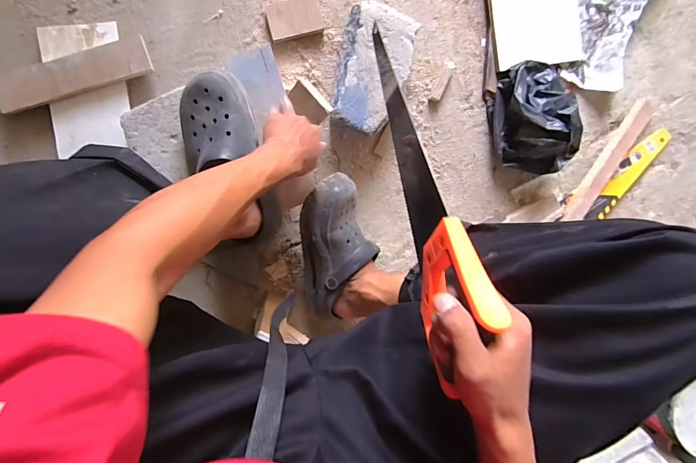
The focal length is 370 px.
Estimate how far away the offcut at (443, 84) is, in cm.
69.3
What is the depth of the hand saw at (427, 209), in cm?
38.8
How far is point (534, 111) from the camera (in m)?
0.619
